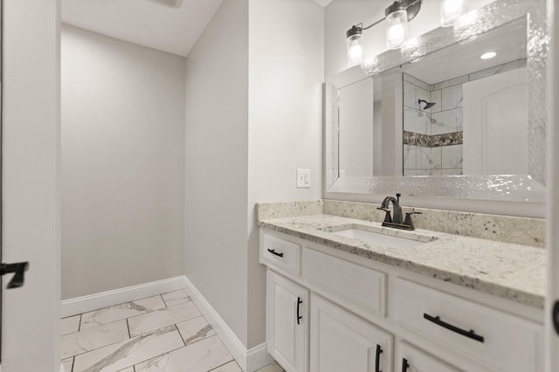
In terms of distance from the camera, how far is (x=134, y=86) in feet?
7.95

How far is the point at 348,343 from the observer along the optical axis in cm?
103

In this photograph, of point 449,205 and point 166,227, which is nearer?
point 449,205

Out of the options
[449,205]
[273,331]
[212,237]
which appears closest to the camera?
[449,205]

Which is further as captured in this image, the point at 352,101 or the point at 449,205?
the point at 352,101

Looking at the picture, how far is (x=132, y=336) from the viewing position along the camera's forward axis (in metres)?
1.88

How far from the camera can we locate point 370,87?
63.6 inches

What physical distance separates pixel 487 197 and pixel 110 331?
258cm

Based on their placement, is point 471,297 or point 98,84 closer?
point 471,297

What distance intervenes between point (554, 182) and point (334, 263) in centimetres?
78

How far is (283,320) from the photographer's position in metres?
1.40

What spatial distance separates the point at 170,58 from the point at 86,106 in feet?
3.03

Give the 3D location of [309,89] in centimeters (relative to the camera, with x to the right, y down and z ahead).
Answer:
(22, -69, 182)

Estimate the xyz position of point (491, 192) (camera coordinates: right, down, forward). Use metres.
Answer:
(0.92, 0.03, 1.11)

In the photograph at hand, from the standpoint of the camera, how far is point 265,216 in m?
1.57

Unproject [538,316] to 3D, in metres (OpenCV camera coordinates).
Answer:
(0.58, 0.29, 0.57)

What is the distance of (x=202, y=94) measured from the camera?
7.35 feet

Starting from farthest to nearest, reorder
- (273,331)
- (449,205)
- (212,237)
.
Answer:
(212,237)
(273,331)
(449,205)

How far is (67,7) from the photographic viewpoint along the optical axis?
1.94m

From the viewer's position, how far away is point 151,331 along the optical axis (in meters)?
1.94

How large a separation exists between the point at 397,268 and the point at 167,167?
2394mm

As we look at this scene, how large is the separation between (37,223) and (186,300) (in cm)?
165

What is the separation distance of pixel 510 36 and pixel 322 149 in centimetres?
111
